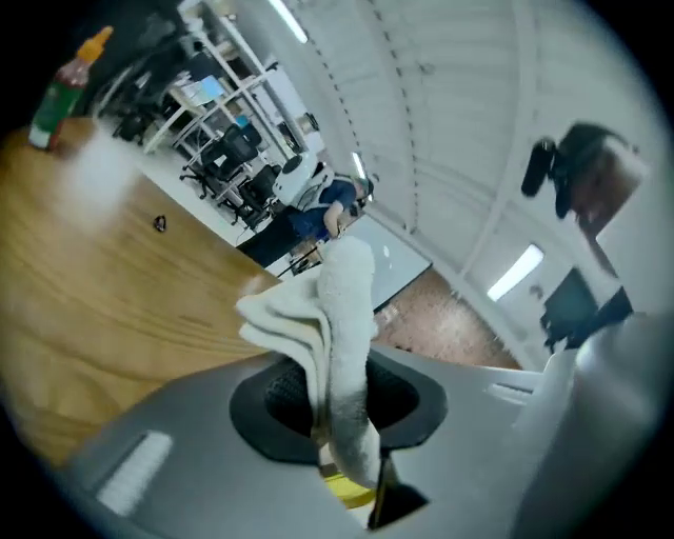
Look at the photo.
How much more remote from the camera is point (253, 177) than point (231, 144)?

3.0 feet

Of point (383, 330) and the cloth at (342, 315), is the latter farther from the camera?

No

distance from point (358, 230) to the cloth at (342, 315)?

7.0 feet

For this image, determine the depth of point (358, 230).

6.9 feet

From the camera's point of view, is point (248, 178) or point (373, 163) farther away?

Point (373, 163)

More than 11 feet between the camera and point (403, 139)?

No

Point (231, 144) is how far from point (373, 163)?

9.8 feet

